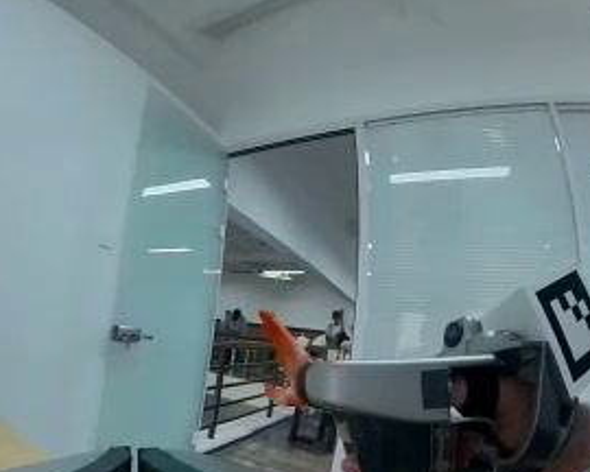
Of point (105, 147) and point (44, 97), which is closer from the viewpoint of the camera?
point (44, 97)

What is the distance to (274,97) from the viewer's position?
2.400 m

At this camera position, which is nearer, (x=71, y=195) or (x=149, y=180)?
(x=71, y=195)

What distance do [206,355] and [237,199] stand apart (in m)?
1.402

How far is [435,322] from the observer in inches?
67.20

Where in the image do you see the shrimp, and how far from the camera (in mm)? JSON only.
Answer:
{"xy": [287, 357], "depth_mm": 195}

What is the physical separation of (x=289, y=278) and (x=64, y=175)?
4.128m

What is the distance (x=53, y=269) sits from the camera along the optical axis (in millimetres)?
1060

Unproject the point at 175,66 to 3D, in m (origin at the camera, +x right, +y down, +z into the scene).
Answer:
(-0.784, -1.311, 2.317)

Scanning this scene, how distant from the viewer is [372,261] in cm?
185.8

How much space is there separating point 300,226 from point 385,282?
2.393m

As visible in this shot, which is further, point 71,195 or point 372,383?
point 71,195

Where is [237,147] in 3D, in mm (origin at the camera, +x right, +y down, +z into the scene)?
(-376, -627, 2351)

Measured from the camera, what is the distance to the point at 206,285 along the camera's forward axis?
6.411ft

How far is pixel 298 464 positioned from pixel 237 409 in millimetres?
902

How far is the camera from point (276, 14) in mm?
2662

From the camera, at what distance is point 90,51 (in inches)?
52.86

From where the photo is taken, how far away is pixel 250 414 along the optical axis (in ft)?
10.204
